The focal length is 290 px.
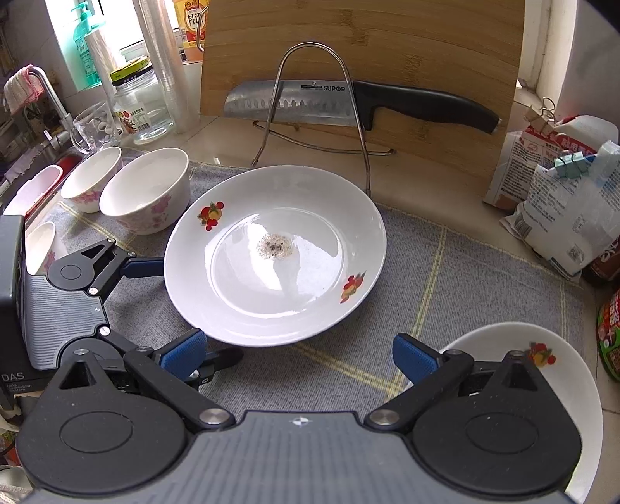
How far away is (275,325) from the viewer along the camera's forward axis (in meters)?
0.199

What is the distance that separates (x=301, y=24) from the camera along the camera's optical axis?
21.9cm

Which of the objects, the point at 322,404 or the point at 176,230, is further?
the point at 176,230

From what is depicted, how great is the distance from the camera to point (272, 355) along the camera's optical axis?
0.202 metres

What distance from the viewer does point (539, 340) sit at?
14.5cm

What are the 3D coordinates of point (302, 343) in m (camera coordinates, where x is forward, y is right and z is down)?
(0.206, 0.002, 0.058)

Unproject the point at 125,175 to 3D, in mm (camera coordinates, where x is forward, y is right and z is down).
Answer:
(289, -208, -107)

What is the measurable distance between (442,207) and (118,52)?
0.614 meters

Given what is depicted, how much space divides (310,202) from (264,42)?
0.634ft

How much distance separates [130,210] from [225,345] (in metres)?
0.206

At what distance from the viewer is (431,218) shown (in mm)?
264

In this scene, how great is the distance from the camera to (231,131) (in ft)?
1.324

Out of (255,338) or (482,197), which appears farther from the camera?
(482,197)

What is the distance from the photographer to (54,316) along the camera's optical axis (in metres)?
0.133

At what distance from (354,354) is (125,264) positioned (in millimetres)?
197

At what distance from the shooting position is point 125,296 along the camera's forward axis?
0.246 meters

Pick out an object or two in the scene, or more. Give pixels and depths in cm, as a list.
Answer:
- grey mat [465, 279]: 22.0 cm

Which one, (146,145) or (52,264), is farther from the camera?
(146,145)
